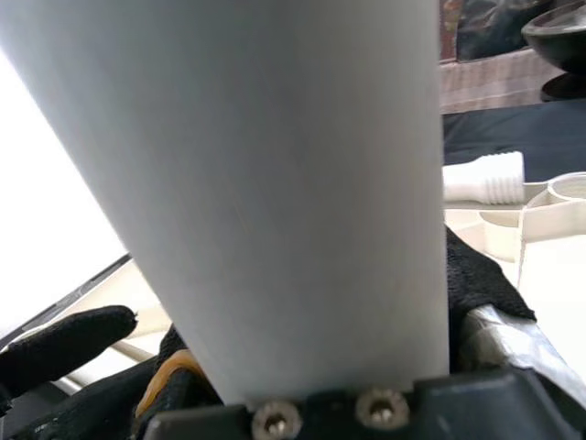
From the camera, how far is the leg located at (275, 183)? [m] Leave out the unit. 0.045
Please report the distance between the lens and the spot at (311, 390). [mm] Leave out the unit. 66
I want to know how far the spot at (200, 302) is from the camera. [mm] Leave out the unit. 58
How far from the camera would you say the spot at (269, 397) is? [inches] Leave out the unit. 2.7
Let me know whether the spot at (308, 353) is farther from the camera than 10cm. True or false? false
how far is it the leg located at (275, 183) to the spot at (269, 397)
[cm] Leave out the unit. 4.4
